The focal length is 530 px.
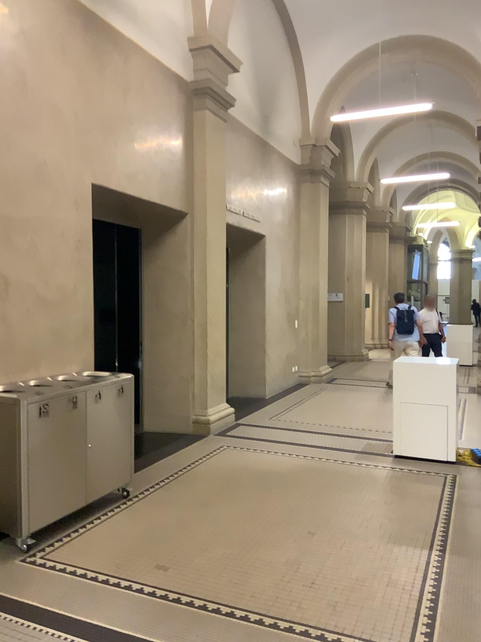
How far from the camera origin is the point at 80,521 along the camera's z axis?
3857mm

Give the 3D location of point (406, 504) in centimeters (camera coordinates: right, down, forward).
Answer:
(130, 148, 415)

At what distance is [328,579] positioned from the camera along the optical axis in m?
3.06

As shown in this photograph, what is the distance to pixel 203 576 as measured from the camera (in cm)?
310

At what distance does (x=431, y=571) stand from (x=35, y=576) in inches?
91.9

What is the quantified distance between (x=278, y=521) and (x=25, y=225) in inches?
115

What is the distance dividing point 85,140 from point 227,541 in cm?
352

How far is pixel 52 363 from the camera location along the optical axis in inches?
172

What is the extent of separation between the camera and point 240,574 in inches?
123

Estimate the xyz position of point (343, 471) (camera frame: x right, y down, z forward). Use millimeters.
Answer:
(970, 1471, 4980)

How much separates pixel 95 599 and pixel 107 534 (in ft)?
2.58

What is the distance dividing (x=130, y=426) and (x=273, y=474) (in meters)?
1.42

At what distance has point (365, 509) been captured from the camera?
4.07 meters

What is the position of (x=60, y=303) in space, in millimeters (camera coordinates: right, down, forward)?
(-1500, -88, 4453)

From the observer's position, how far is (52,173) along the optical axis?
14.3 ft

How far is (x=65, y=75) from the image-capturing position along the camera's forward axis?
452 centimetres

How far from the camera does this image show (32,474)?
3484 mm
